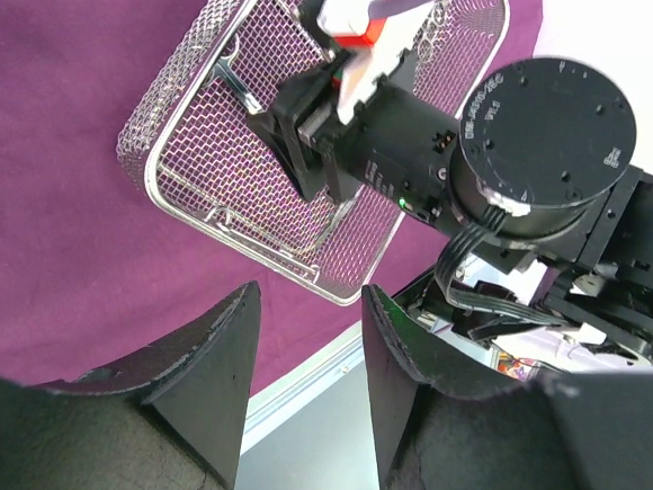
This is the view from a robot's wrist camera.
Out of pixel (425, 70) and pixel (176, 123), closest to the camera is pixel (176, 123).
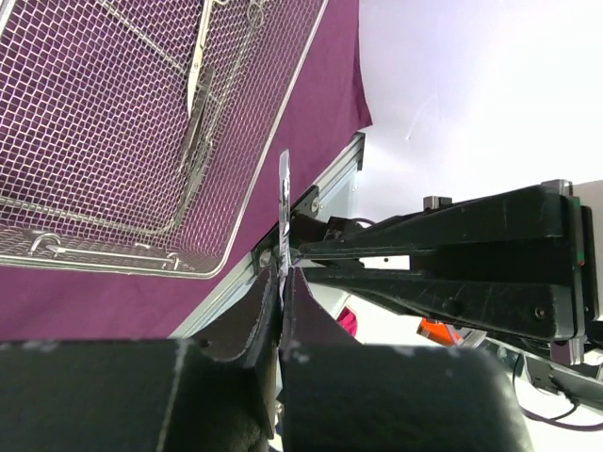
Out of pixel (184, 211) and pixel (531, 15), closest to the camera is pixel (184, 211).
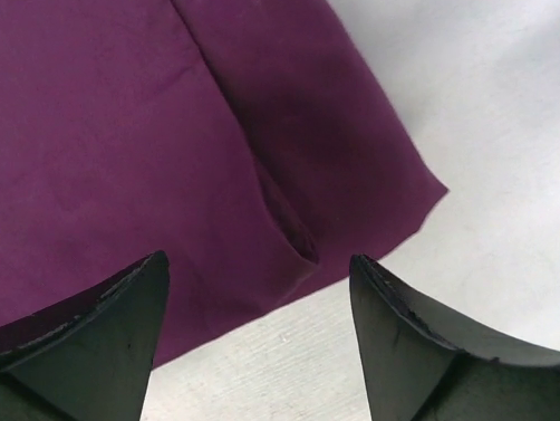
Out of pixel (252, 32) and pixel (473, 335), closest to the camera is pixel (473, 335).
